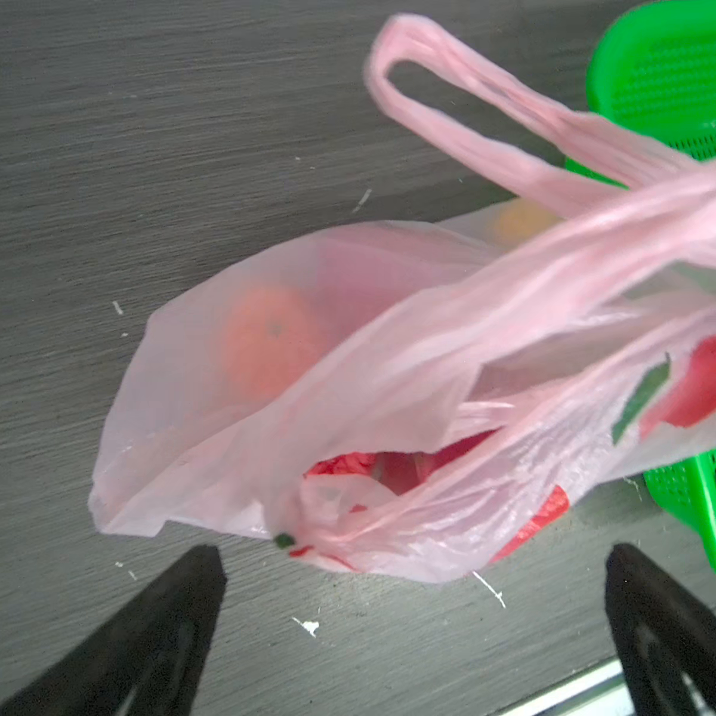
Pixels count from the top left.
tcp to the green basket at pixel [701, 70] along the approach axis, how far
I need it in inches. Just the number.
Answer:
12.0
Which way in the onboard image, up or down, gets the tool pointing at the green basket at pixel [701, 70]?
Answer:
up
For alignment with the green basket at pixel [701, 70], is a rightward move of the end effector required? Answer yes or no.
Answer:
Yes.
